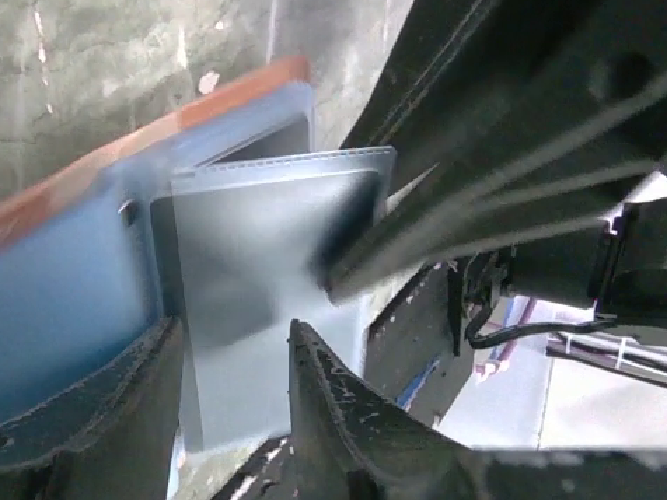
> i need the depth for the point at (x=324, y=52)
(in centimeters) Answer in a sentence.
The camera is 20.9 cm from the point at (x=324, y=52).
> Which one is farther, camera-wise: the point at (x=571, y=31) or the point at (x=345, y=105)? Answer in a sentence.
The point at (x=345, y=105) is further.
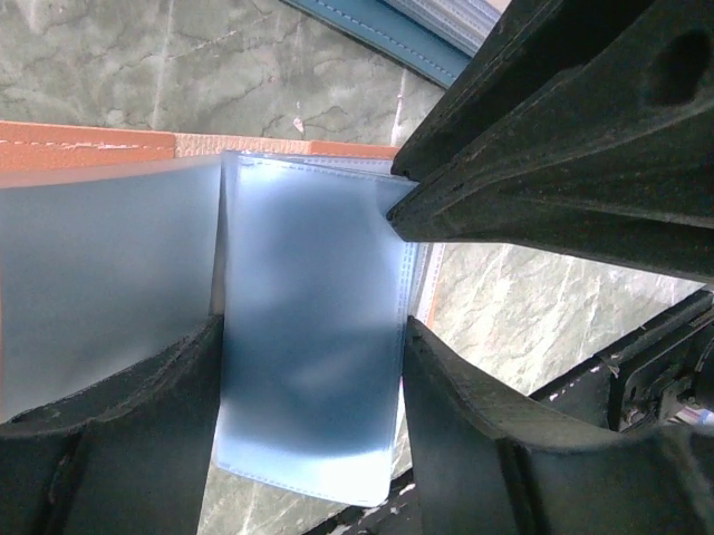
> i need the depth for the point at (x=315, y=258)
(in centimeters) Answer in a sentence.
The camera is 12.8 cm from the point at (x=315, y=258).
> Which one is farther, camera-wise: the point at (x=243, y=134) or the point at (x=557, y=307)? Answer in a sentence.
The point at (x=557, y=307) is further.
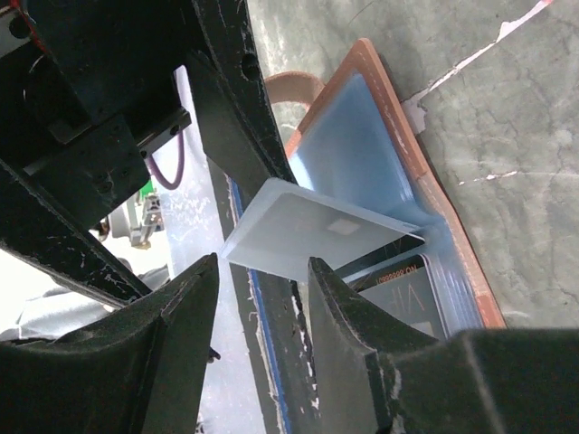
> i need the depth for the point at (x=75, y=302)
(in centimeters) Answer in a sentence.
The camera is 106.1 cm from the point at (x=75, y=302).
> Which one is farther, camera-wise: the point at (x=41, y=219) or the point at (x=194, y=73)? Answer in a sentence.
The point at (x=194, y=73) is further.
